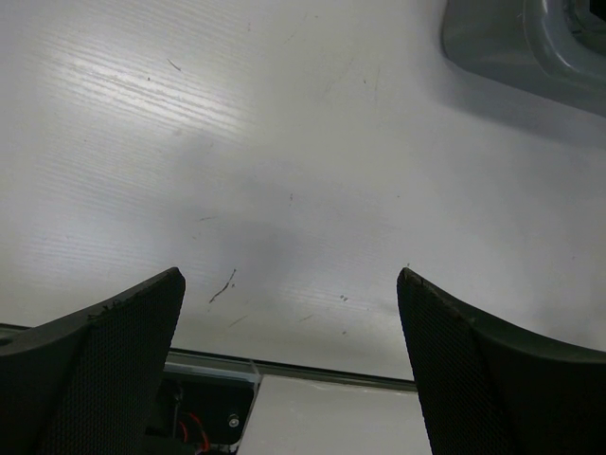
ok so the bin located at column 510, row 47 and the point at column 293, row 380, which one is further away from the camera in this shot point at column 293, row 380
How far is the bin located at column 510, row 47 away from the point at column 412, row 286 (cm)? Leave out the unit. 24.5
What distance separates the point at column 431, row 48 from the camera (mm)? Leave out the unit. 345
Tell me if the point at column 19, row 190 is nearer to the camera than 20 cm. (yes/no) no
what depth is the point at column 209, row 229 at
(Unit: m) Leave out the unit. 0.333
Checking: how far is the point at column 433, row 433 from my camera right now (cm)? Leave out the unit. 10.6
